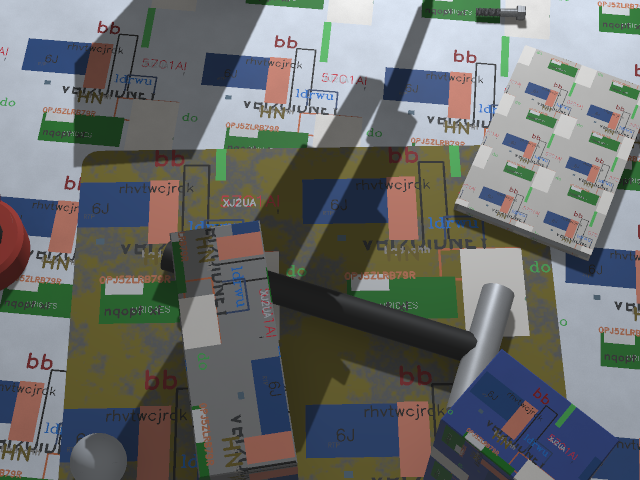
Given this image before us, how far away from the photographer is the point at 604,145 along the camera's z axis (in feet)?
3.520

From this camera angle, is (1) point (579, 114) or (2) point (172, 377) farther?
(1) point (579, 114)

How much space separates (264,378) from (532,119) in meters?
0.437

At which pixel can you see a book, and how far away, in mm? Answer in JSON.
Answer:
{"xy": [553, 153], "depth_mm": 1069}

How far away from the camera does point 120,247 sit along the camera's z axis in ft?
3.421

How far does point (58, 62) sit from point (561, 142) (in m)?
0.456

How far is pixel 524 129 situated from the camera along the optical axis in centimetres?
108.0

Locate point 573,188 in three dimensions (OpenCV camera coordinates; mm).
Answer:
(216, -44, 1054)

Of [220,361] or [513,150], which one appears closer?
[220,361]

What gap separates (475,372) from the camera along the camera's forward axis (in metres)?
0.967

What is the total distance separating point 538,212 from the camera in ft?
3.426

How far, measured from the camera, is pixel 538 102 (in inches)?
42.99

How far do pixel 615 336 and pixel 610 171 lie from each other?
0.484ft

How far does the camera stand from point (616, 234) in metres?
1.049

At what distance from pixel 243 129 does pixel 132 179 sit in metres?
0.107

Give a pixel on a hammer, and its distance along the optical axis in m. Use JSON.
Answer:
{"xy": [400, 322], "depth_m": 0.986}

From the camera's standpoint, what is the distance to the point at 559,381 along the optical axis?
0.992m

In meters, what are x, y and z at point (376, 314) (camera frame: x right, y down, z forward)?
(0.045, 0.059, 0.989)

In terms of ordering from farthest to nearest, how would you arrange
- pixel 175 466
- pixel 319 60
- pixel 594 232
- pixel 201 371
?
pixel 319 60, pixel 594 232, pixel 175 466, pixel 201 371
